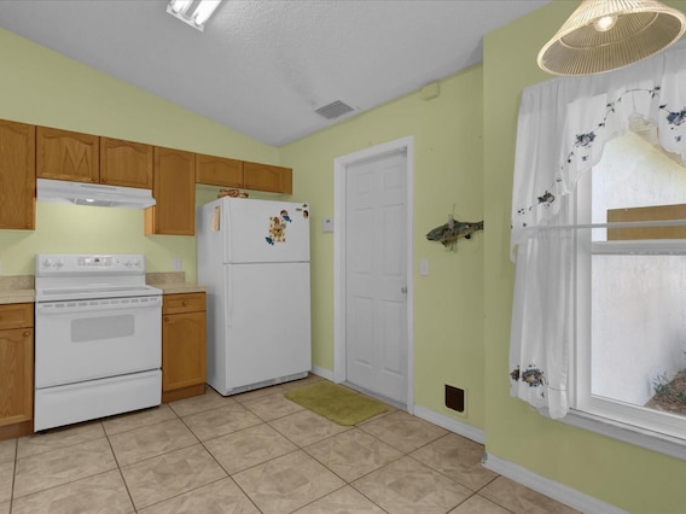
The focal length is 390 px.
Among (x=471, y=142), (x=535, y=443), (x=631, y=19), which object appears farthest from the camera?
(x=471, y=142)

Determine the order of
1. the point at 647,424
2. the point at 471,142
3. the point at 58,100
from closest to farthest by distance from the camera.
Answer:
the point at 647,424
the point at 471,142
the point at 58,100

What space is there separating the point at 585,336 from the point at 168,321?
9.67ft

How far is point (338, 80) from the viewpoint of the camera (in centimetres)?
293

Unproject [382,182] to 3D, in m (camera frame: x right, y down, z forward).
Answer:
(0.34, -0.64, 3.35)

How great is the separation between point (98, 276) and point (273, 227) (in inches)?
60.5

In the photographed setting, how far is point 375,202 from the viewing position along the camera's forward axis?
3.41 meters

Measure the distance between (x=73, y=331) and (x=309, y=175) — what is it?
245 centimetres

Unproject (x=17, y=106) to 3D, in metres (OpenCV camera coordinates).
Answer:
(-2.52, -1.17, 2.96)

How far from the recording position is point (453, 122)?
270 centimetres

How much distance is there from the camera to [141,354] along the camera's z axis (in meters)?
3.00

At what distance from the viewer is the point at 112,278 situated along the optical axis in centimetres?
332

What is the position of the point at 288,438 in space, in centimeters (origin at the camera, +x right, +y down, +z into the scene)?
(-37, 122, 259)

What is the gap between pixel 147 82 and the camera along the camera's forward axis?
3380mm

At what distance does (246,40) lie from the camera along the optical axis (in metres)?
2.63

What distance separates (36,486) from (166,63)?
2948 millimetres

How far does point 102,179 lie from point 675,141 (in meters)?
3.59

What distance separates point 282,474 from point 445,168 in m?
2.22

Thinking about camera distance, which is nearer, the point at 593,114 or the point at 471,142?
the point at 593,114

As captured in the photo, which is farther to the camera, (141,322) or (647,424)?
(141,322)

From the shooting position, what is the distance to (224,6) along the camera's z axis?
93.4 inches

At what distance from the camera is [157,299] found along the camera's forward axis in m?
3.07

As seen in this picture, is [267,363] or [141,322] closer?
[141,322]
